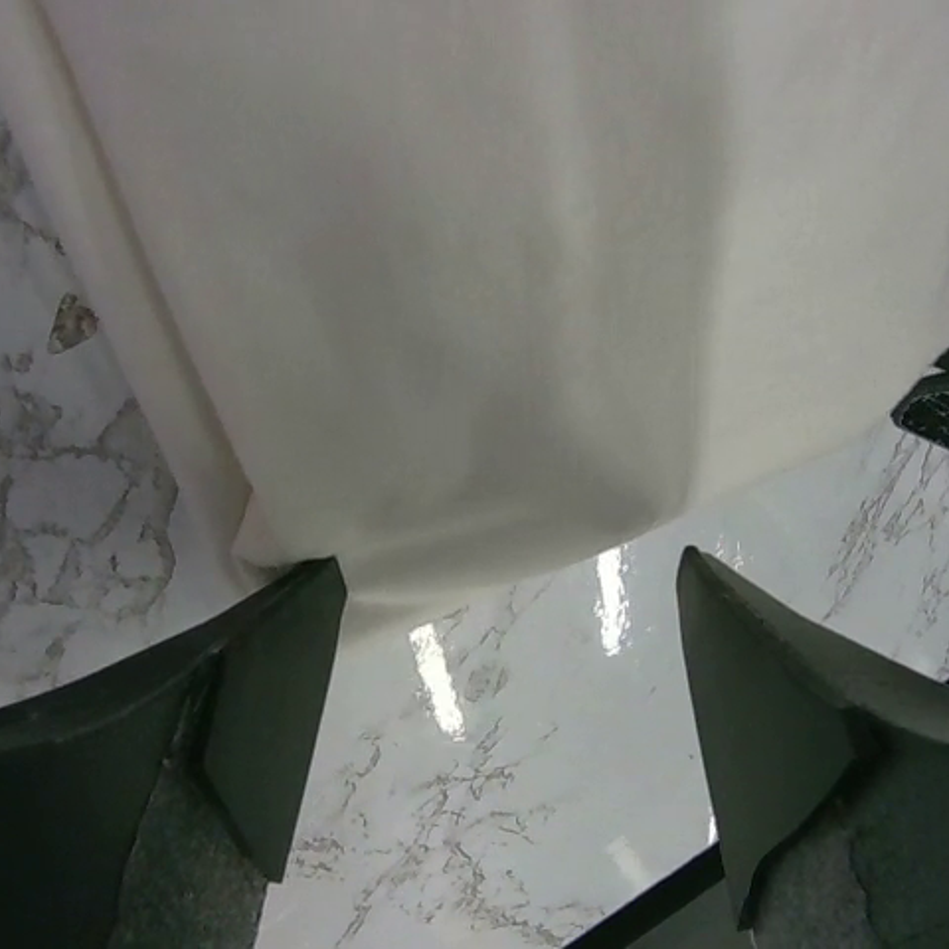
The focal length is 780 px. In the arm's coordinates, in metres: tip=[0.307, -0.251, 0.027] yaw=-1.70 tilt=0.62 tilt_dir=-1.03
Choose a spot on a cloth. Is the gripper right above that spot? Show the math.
Cloth: at (469, 287)
Going straight down, the gripper lands at: (480, 552)
Error right in the image: about 0.000 m
Error up in the image: about 0.053 m
Image right, in the arm's axes = (cos(yaw), sin(yaw)) = (cos(-1.70), sin(-1.70)) = (-0.129, -0.992)
Image up, in the arm's axes = (-sin(yaw), cos(yaw)) = (0.992, -0.129)
Move = error right * image right + error up * image up = 0.000 * (-0.129, -0.992) + 0.053 * (0.992, -0.129) = (0.053, -0.007) m
Goal = tip + move = (0.307, -0.251) + (0.053, -0.007) = (0.360, -0.258) m
Distance to move = sqrt(0.053^2 + (-0.007)^2) = 0.053 m
Lined up (within 0.02 m)? 0.053 >= 0.02, so no
